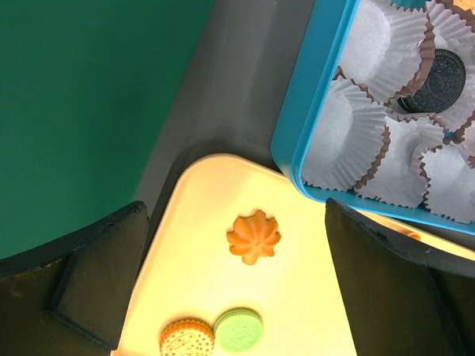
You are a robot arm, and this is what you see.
1. Were the black cookie near (441, 90) dragged directly away from the gripper, would it drift right or left in this view?
(A) right
(B) left
(A)
2. If the orange cookie near (187, 336) and the black cookie near (441, 90) were both pushed leftward across the camera's view, which of the orange cookie near (187, 336) or the black cookie near (441, 90) would be in the lead?
(A) the black cookie
(B) the orange cookie
(B)
3. Is the part of the blue box near (337, 0) lost if only the left half of the frame is kept?
(A) no
(B) yes
(B)
4. If the picture were mirrored top-to-bottom, would the orange cookie near (187, 336) then sit nearer the top edge than the black cookie near (441, 90)?
(A) yes
(B) no
(A)
